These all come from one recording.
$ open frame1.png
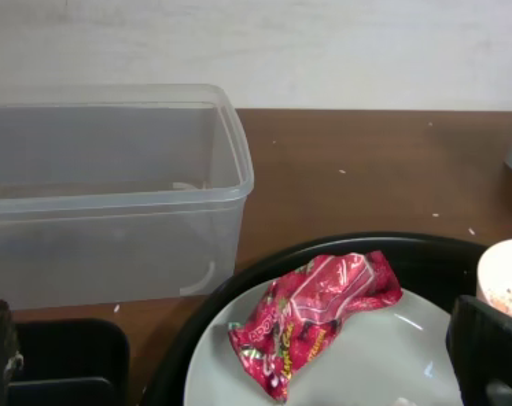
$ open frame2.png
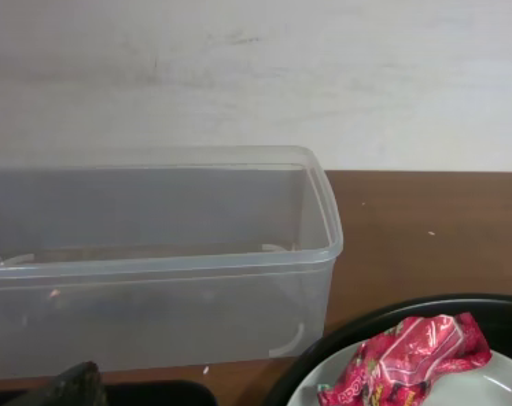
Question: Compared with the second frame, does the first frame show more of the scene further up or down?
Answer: Down.

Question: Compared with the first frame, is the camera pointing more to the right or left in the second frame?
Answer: Left.

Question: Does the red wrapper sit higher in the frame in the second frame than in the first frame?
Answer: No.

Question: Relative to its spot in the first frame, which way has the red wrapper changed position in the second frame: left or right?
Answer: Right.

